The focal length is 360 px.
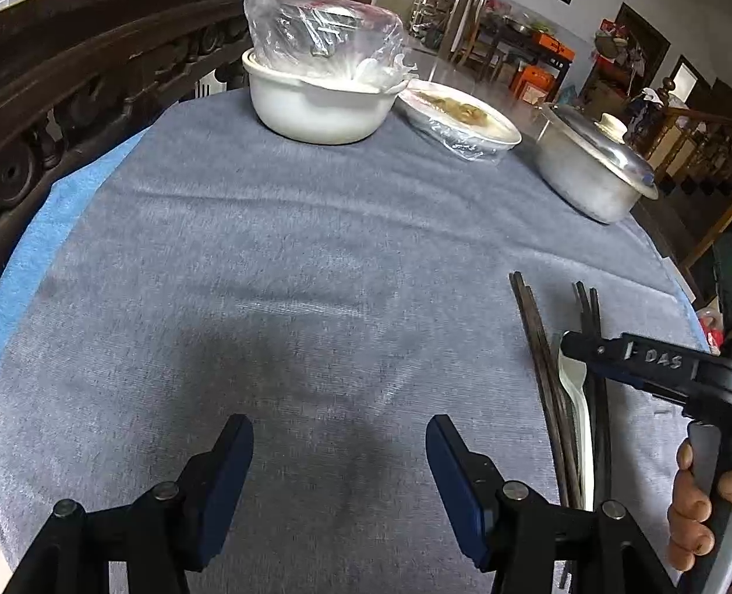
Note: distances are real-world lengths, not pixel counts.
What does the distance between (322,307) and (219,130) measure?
10.16 inches

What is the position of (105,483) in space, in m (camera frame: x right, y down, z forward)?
(-0.135, 0.095, 0.130)

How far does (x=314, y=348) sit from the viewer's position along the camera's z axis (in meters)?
0.213

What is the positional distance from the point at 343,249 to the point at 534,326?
167 mm

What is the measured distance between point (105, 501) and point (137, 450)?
0.118 feet

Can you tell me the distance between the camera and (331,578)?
0.136m

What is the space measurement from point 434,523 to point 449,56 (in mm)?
4727

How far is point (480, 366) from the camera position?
0.237 meters

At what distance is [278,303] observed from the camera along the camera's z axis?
0.741 ft

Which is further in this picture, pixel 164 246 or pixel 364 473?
pixel 164 246

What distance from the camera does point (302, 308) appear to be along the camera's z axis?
0.749ft

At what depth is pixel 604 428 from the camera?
0.751 feet

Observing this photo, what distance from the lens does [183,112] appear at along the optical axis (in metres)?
0.357

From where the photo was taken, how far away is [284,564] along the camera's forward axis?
0.135 metres

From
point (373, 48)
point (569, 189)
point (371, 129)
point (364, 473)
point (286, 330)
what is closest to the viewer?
point (364, 473)

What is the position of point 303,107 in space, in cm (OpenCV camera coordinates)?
(-5.7, -18.9, 31.5)

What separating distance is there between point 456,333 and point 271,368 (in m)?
0.130

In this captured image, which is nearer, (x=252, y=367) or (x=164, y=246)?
(x=252, y=367)

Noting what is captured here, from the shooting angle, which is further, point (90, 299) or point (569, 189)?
point (569, 189)

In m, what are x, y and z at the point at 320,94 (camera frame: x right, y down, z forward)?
(-0.039, -0.194, 0.300)

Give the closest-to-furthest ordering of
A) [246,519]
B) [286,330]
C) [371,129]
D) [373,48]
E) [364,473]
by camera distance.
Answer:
[246,519] < [364,473] < [286,330] < [373,48] < [371,129]

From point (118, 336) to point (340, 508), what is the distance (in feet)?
0.546

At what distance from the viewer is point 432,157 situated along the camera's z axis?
40.3 centimetres
